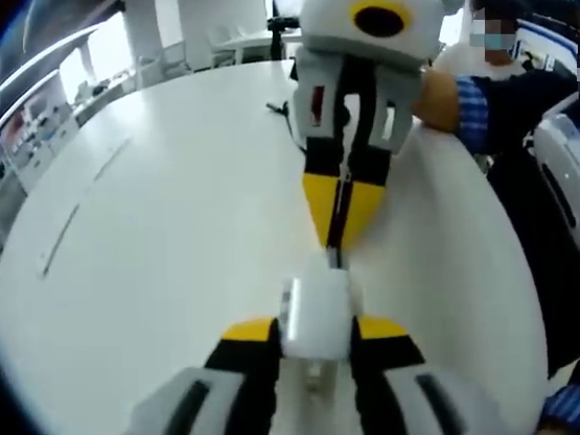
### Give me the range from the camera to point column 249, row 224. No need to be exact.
Point column 249, row 224 appears at a camera distance of 17 cm.

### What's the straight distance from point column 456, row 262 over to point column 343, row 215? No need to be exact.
distance from point column 456, row 262 to point column 343, row 215 is roughly 10 cm

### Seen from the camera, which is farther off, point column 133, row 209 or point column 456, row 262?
Between point column 133, row 209 and point column 456, row 262, the object deeper in the scene is point column 133, row 209.

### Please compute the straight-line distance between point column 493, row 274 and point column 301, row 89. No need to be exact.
The distance of point column 493, row 274 from point column 301, row 89 is about 21 cm.

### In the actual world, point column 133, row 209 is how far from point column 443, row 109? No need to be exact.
The direct distance between point column 133, row 209 and point column 443, row 109 works out to 42 cm.

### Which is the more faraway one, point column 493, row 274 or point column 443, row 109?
Looking at point column 493, row 274 and point column 443, row 109, the one further back is point column 443, row 109.

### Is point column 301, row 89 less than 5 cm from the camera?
nope

